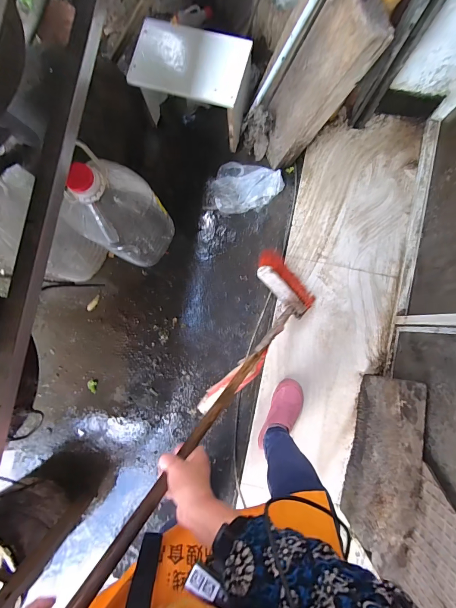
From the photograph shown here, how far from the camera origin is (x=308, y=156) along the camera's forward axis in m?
1.121

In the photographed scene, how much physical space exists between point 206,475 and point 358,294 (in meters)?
0.832

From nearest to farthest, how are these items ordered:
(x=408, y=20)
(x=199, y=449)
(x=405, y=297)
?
1. (x=199, y=449)
2. (x=408, y=20)
3. (x=405, y=297)

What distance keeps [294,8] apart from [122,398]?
4.122 ft

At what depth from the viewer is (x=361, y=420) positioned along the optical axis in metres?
1.030

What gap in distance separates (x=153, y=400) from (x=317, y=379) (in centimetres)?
57.4

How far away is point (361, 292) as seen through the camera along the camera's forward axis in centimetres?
108.9

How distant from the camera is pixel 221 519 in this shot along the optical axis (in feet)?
1.406

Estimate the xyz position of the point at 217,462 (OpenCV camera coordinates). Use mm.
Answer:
(-35, 542, 1083)

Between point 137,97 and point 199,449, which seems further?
point 137,97

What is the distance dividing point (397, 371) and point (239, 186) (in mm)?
816

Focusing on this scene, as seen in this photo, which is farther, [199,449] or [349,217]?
[349,217]

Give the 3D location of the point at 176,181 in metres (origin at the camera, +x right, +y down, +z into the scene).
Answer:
(-0.190, -0.457, 1.180)

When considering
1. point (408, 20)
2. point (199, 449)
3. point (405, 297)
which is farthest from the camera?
point (405, 297)

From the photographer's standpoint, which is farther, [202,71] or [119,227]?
[202,71]

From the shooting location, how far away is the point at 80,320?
1.146 metres

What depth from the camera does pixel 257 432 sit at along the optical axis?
106.3 cm

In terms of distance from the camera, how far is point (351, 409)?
3.499 ft

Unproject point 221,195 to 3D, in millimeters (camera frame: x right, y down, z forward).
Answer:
(-23, -392, 1141)

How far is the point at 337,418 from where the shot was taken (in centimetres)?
106.7

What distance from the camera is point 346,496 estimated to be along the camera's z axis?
1027 millimetres

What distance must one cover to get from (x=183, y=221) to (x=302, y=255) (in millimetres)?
456

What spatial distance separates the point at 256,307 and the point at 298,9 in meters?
0.821
